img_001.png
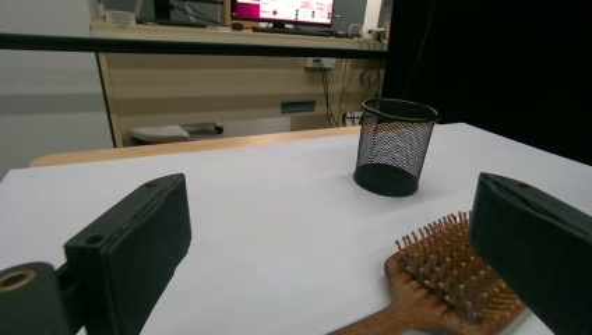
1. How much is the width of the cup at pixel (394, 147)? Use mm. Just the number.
78
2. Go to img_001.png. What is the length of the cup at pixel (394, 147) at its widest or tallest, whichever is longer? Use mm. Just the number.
125
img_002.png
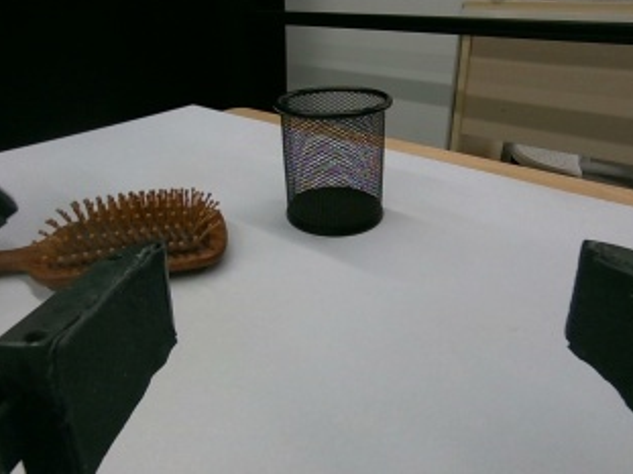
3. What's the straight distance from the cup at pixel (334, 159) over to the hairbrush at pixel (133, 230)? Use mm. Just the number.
155
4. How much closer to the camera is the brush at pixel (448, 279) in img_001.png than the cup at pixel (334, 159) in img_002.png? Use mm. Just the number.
114
